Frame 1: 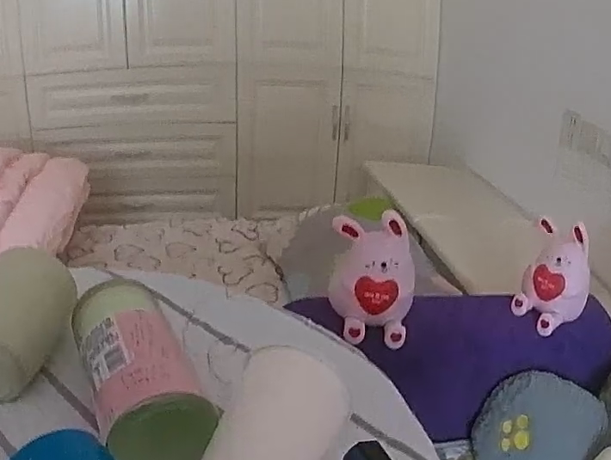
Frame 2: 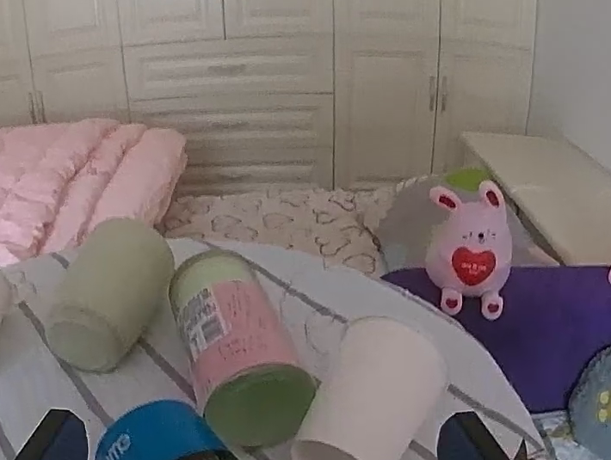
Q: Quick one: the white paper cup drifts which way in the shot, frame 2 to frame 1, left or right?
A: left
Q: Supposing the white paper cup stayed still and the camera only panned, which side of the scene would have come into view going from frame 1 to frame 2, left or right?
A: left
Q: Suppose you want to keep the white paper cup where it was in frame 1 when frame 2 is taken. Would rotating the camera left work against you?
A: yes
